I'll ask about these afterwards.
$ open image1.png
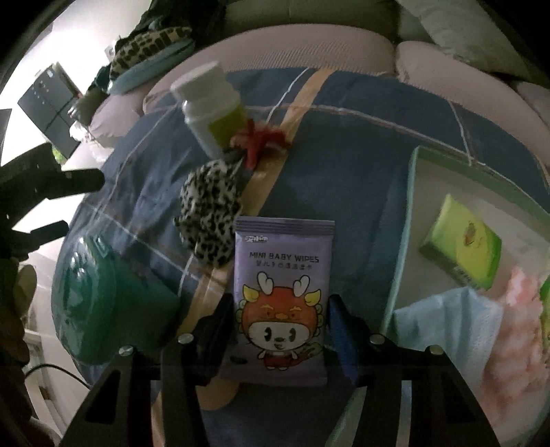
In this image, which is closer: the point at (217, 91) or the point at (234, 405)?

the point at (234, 405)

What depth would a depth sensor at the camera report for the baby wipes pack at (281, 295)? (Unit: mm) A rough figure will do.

about 103 millimetres

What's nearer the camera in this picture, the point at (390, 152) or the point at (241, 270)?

the point at (241, 270)

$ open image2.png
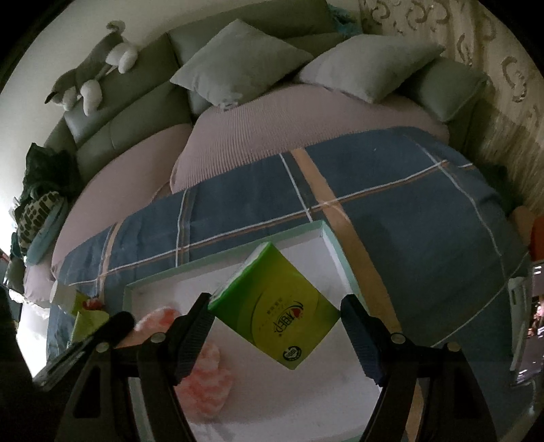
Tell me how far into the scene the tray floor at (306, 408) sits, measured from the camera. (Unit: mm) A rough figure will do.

about 152 millimetres

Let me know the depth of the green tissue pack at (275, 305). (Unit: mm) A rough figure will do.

about 102 millimetres

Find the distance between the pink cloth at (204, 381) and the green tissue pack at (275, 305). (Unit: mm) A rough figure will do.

about 124 millimetres

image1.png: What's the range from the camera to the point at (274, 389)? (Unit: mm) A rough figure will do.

about 119 millimetres

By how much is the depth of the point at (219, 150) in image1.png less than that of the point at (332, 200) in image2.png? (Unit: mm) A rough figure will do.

85 millimetres

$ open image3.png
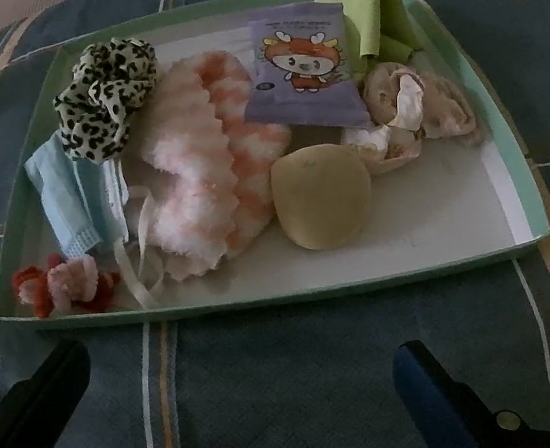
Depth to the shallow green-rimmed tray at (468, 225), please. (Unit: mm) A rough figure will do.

about 181 millimetres

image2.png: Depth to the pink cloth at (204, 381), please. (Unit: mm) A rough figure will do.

about 149 millimetres

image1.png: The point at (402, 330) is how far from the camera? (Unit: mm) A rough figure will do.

about 93 millimetres

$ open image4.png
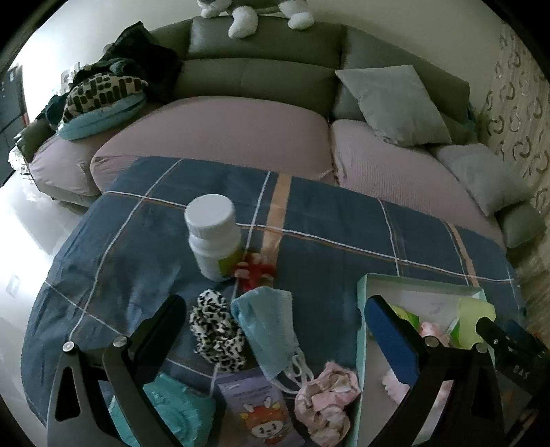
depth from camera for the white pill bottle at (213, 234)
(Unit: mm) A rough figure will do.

about 192 millimetres

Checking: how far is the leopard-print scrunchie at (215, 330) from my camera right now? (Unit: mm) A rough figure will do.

about 185 millimetres

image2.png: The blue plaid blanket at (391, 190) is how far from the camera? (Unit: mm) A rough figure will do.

about 256 millimetres

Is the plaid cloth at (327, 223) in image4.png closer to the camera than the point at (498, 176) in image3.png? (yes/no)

no

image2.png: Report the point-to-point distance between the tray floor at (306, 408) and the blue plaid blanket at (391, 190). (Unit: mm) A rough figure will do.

about 286 millimetres

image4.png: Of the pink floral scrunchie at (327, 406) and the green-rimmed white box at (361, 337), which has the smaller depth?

the pink floral scrunchie

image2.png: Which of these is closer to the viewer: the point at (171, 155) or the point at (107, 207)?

the point at (107, 207)

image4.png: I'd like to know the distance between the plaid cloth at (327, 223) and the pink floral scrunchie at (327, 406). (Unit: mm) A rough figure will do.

about 256 millimetres

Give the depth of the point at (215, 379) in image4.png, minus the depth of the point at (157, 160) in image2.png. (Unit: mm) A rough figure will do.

-370 millimetres

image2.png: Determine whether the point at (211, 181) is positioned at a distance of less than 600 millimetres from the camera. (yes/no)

yes

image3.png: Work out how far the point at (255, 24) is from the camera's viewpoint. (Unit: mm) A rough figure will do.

about 208 millimetres

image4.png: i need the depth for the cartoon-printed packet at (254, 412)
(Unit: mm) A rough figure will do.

about 148 millimetres

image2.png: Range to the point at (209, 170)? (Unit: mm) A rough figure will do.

about 423 millimetres

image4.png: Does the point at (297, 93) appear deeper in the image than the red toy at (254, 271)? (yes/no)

yes

